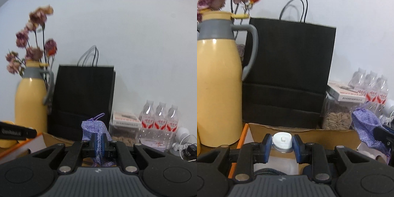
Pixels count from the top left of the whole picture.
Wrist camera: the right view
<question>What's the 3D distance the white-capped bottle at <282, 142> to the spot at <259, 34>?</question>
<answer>32.4 cm.</answer>
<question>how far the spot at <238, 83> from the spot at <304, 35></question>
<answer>21.9 cm.</answer>
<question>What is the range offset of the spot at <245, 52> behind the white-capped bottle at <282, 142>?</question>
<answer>22.5 cm.</answer>
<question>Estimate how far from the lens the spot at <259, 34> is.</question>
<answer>34.9 cm.</answer>
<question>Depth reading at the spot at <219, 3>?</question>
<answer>23.0 cm.</answer>
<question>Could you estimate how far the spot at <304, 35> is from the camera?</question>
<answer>35.2 cm.</answer>
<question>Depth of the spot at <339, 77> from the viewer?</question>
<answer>51.1 cm.</answer>
